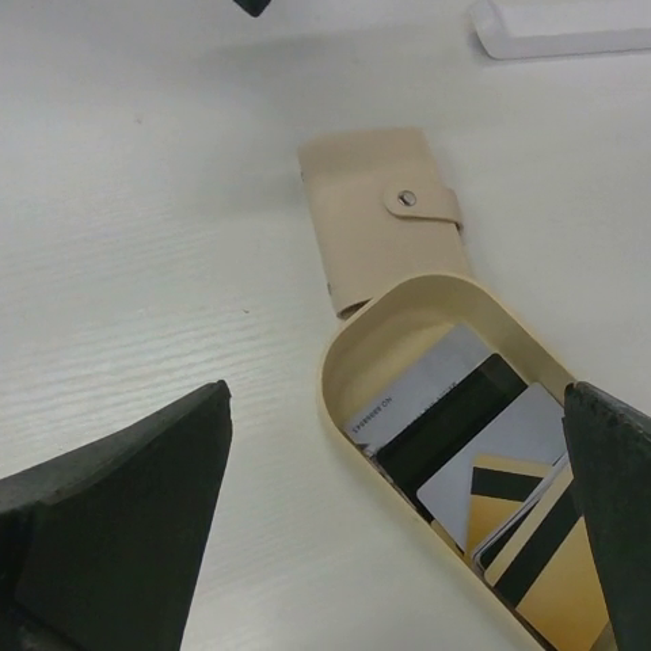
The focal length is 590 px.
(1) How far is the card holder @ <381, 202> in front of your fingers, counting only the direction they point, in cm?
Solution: 17.1 cm.
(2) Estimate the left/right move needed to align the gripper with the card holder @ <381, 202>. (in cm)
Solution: 0.9 cm left.
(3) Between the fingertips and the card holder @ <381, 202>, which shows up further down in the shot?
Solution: The fingertips.
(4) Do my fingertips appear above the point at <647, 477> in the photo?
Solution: Yes.
